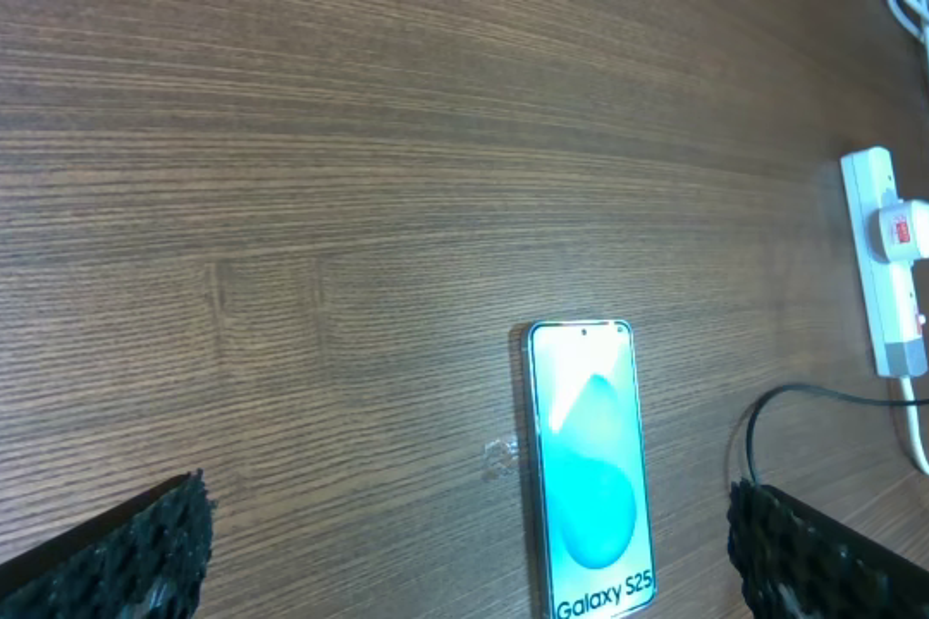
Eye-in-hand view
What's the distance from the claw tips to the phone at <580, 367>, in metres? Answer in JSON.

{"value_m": 0.187}

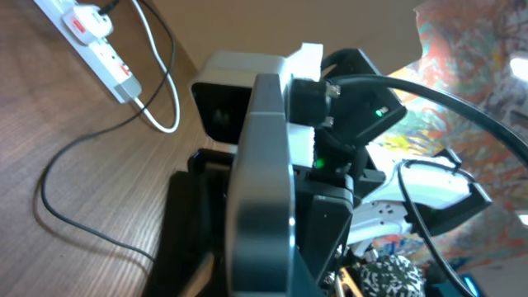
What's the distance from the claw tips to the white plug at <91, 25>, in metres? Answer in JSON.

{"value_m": 0.443}

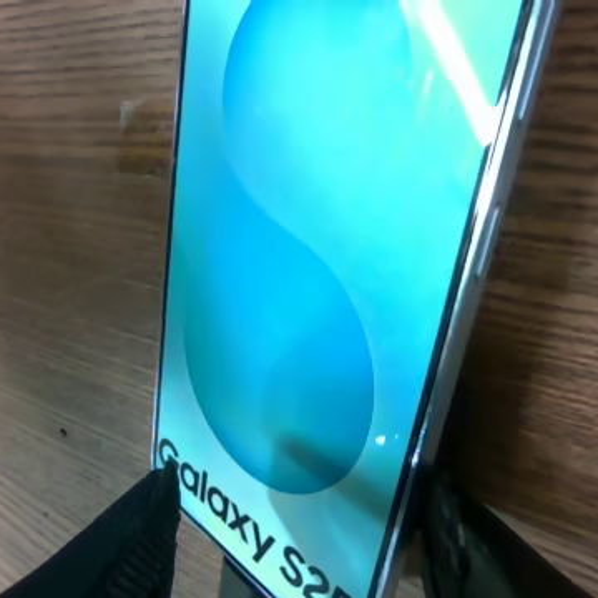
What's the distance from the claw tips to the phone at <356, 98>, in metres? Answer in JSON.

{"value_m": 0.066}

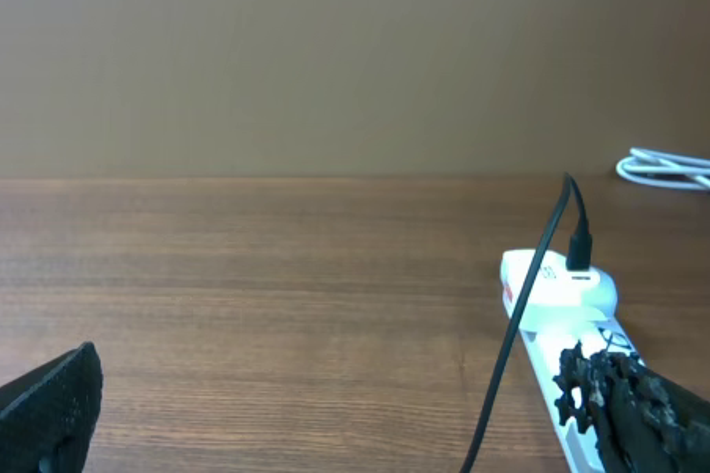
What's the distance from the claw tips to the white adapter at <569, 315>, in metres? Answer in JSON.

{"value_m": 0.281}

